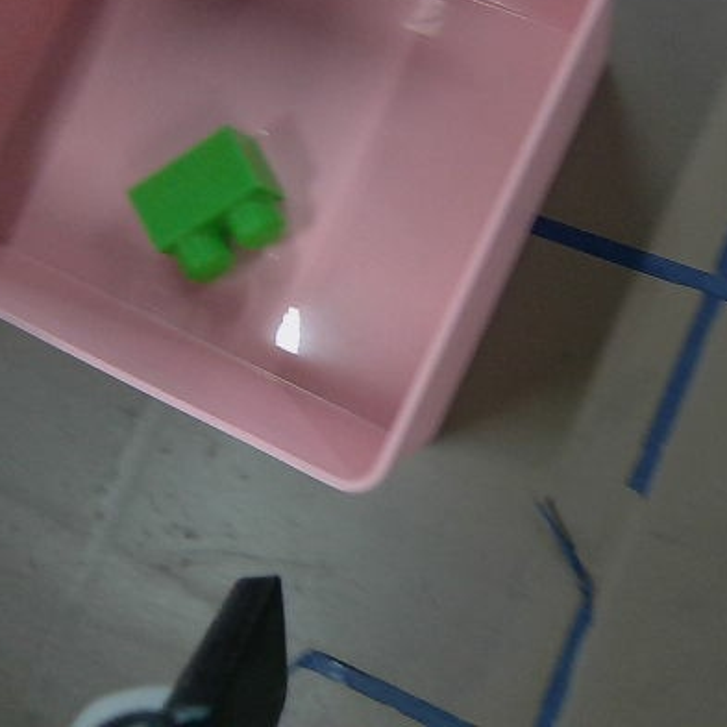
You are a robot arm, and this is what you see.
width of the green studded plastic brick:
68 millimeters.
